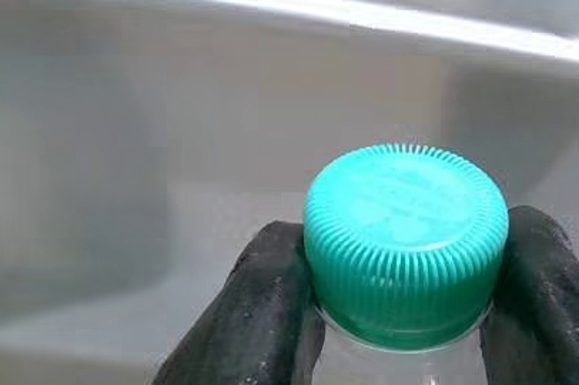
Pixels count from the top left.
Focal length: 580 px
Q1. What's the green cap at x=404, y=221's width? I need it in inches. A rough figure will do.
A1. 1 in

